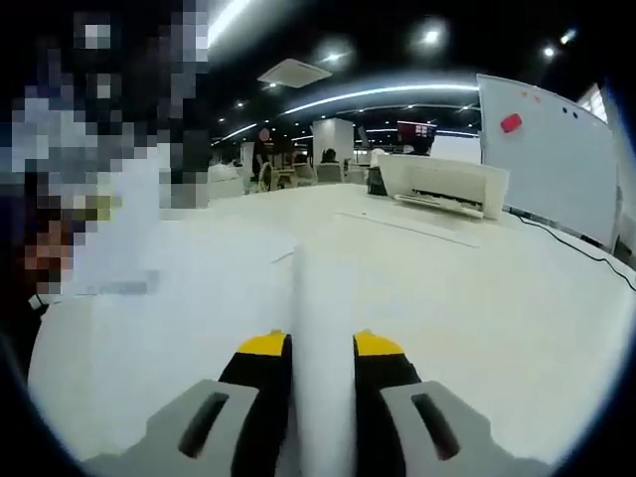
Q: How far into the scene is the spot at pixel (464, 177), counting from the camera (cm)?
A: 46.2
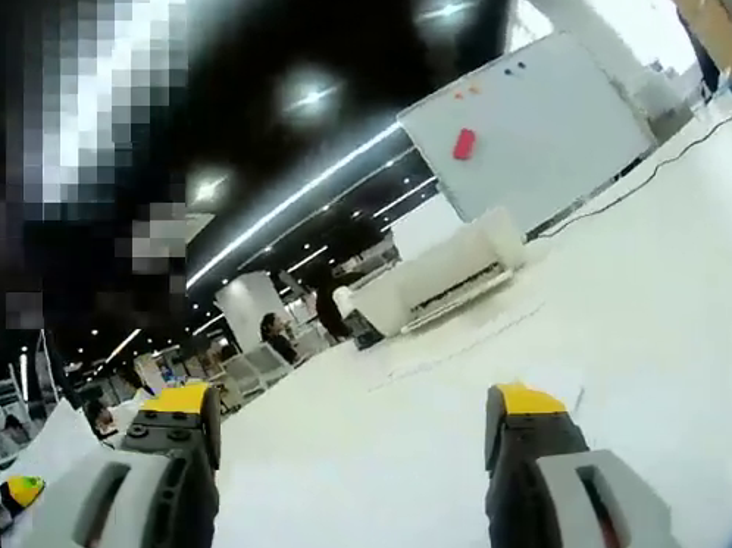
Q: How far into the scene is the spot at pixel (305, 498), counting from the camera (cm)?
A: 21.3
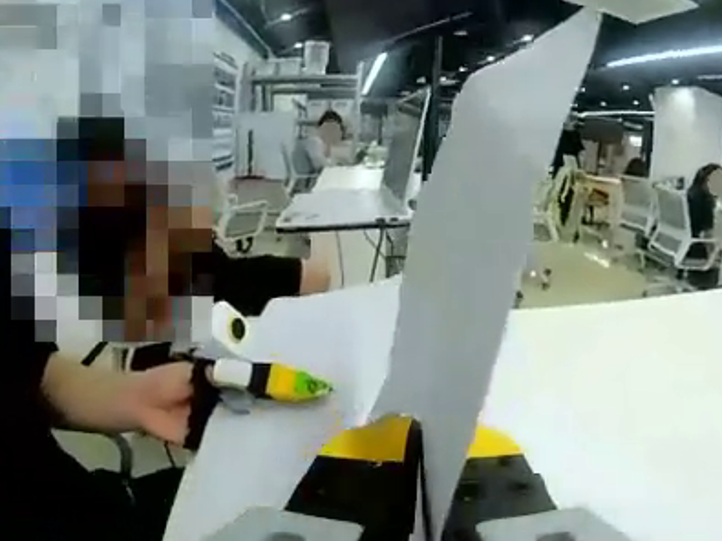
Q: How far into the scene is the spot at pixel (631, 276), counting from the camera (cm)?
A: 282.9
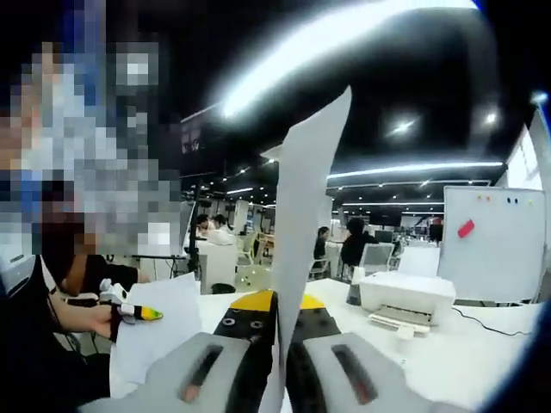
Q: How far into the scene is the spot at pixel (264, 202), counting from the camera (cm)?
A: 542.6
